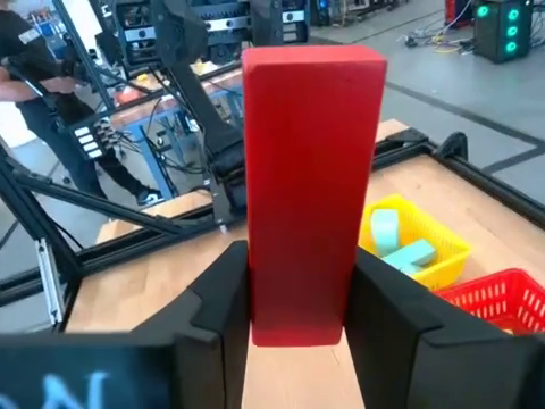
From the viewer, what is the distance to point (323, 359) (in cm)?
42.4

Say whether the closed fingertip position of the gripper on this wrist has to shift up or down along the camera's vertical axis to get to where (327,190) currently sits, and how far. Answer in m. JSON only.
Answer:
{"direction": "up", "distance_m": 0.021}

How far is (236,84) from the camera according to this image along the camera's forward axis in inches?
72.74

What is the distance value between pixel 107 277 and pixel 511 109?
2.695 m

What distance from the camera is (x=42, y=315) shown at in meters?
0.634

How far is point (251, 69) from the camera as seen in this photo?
0.213ft

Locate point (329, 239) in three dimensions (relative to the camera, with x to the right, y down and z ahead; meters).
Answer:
(0.013, 0.008, 0.085)

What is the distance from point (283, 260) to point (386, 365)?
3.1cm

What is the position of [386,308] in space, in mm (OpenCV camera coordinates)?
(22, 20, 73)

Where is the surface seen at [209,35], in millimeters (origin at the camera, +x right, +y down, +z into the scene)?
(-64, -169, 362)

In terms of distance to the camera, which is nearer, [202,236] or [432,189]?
[432,189]

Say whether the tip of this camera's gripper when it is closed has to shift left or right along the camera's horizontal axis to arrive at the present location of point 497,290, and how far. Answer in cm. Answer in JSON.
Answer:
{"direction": "right", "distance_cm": 23.1}

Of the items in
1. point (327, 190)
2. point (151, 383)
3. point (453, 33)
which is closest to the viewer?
point (151, 383)

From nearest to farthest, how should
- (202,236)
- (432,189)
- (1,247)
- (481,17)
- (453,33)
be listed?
(432,189)
(202,236)
(1,247)
(481,17)
(453,33)

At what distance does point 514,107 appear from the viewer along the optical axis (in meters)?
2.466

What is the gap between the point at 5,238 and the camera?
9.447 feet

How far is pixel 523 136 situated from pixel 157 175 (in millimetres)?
2097

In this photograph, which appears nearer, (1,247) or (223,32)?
(223,32)

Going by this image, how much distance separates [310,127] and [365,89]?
0.47 inches

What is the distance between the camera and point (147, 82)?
6.554ft

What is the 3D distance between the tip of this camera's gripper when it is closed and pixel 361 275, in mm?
28

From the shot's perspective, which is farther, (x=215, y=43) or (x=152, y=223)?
(x=152, y=223)

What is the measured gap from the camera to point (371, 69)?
0.066m

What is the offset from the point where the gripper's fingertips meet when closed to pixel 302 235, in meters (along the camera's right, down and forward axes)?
(0.001, -0.011, -0.025)

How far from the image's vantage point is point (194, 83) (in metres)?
0.670

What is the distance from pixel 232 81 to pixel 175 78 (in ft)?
4.012

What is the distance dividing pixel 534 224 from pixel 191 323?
57.5 centimetres
